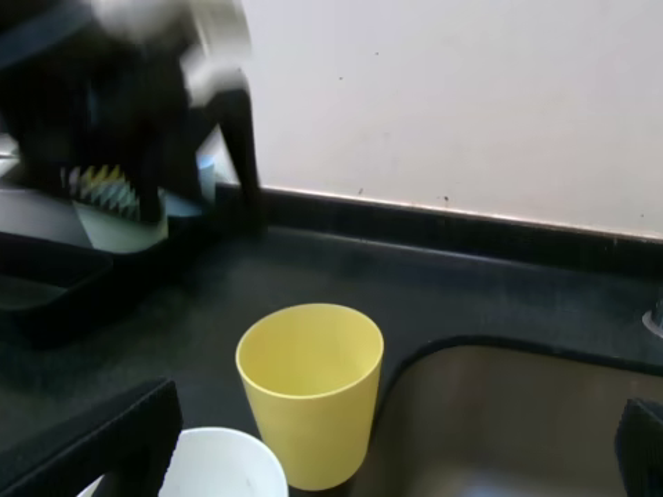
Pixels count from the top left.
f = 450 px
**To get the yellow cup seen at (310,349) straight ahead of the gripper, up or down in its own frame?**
down

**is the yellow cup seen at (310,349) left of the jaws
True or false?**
true

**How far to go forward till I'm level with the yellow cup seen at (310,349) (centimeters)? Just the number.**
14.1

